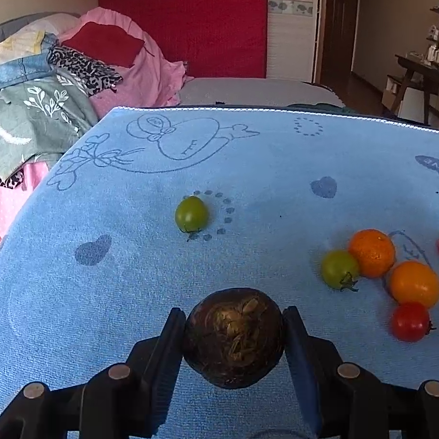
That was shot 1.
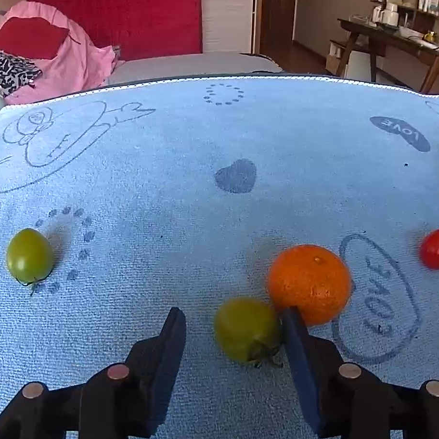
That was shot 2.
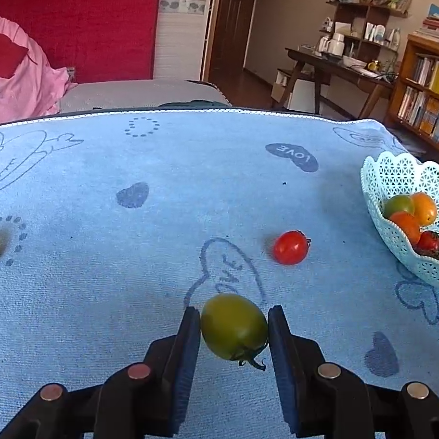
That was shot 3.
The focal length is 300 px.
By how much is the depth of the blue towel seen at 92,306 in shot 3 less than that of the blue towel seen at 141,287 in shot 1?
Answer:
0.03 m
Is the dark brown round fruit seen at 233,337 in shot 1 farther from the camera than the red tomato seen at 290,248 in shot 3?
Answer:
nope
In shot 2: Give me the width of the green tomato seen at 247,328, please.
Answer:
0.03 m
